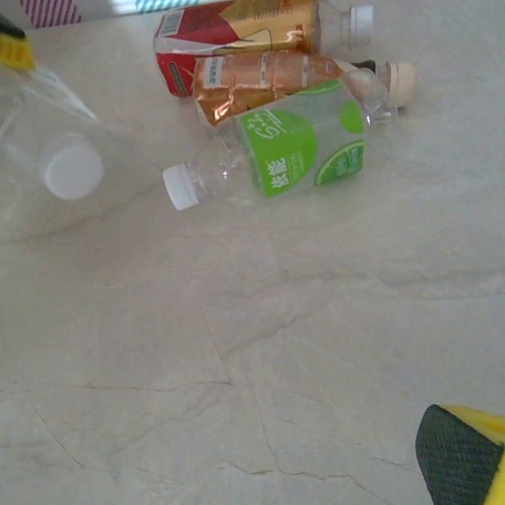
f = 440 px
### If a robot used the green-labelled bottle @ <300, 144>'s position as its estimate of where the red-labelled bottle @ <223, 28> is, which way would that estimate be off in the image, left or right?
right

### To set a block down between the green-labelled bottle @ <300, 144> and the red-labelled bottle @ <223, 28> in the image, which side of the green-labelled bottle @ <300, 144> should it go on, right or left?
left

